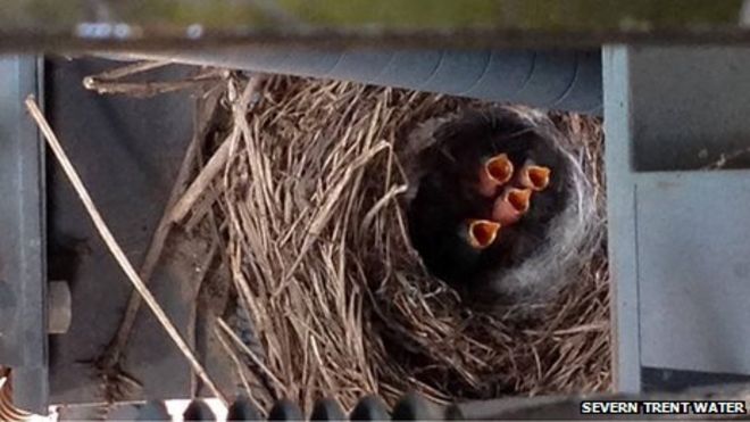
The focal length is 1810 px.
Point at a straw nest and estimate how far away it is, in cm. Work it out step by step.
Position in the image: (369, 265)
Opposite edges: (216, 129), (605, 388)
Size in pixels = √((605 - 216)² + (388 - 129)²) = 467 px
Actual size ≈ 18.1 cm
Distance = focal length × actual size / size in pixels = 1810 × 18.1 / 467 = 70.2 cm
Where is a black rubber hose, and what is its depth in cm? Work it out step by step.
Position in the image: (435, 71)
Opposite edges: (135, 54), (599, 81)
Size in pixels = √((599 - 135)² + (81 - 54)²) = 465 px
Actual size ≈ 15.4 cm
Distance = focal length × actual size / size in pixels = 1810 × 15.4 / 465 = 59.9 cm
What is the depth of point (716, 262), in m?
0.544
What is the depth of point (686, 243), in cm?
55.1
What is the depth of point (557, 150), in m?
0.779
